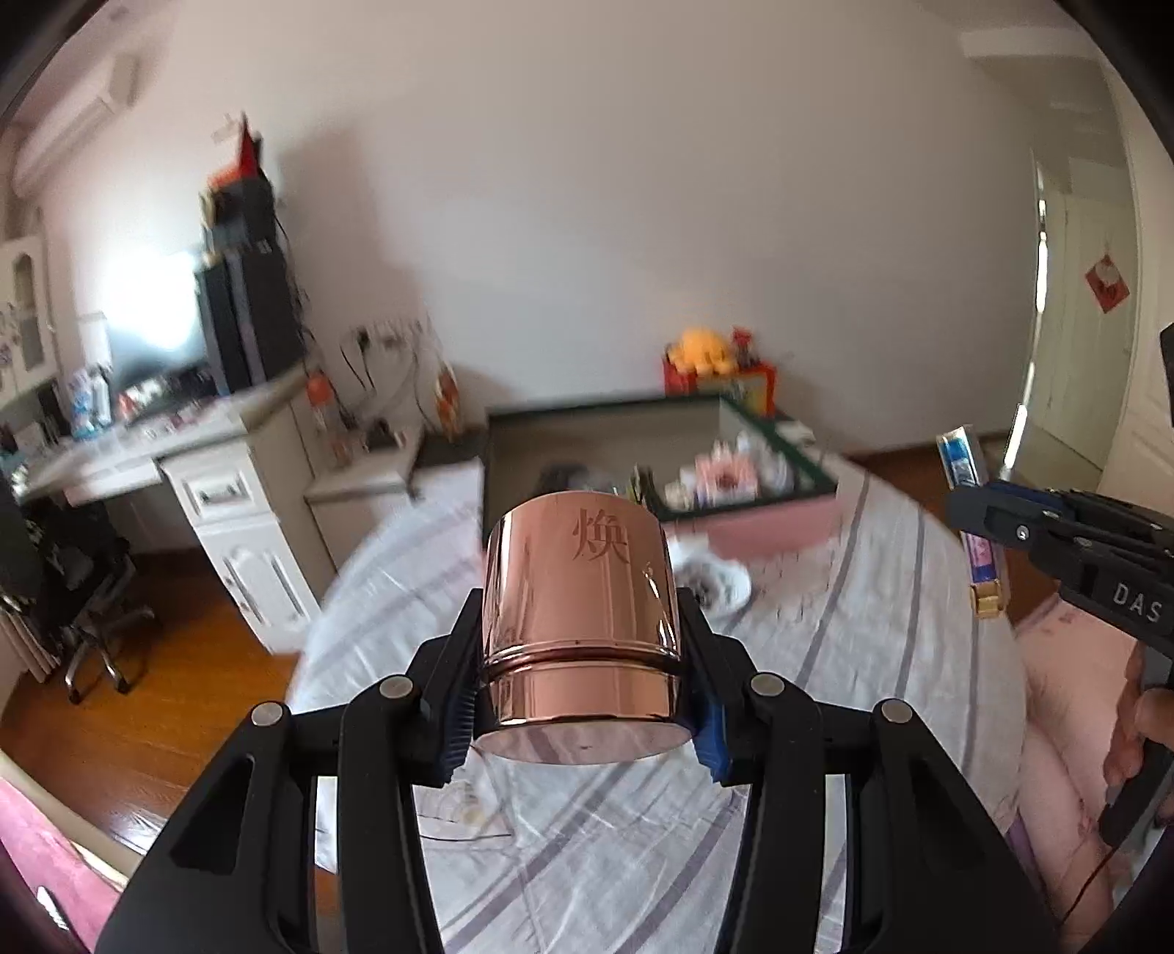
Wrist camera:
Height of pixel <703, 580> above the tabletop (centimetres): 2.9
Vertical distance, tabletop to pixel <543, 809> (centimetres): 0.0
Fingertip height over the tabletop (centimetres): 12.9
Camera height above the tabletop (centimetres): 22.4
